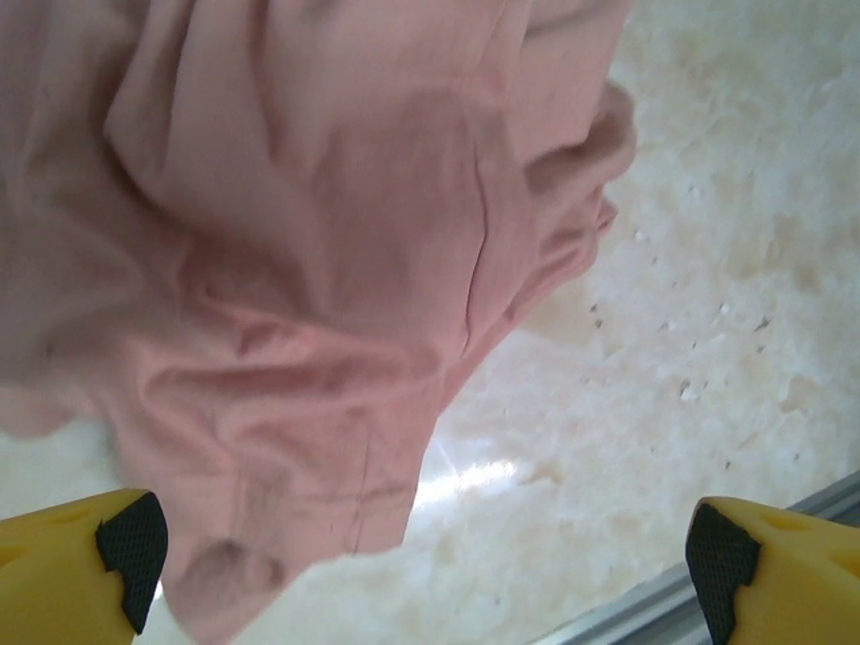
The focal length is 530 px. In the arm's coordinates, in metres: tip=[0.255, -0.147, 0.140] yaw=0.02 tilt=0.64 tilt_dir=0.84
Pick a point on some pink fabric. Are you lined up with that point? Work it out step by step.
Pink fabric: at (285, 211)
Where the gripper would land, going straight down: (293, 423)
Offset right in the image ≈ -0.008 m
Offset up in the image ≈ 0.069 m
Image right, in the arm's axes = (cos(yaw), sin(yaw)) = (cos(0.02), sin(0.02)) = (1.000, 0.020)
Image up, in the arm's axes = (-sin(yaw), cos(yaw)) = (-0.020, 1.000)
Move = offset right × image right + offset up × image up = -0.008 × (1.000, 0.020) + 0.069 × (-0.020, 1.000) = (-0.009, 0.069) m
Goal = tip + move = (0.255, -0.147) + (-0.009, 0.069) = (0.246, -0.078) m
Distance to move = √((-0.009)² + 0.069²) = 0.070 m
Lined up (within 0.02 m)? 0.070 ≥ 0.02, so no
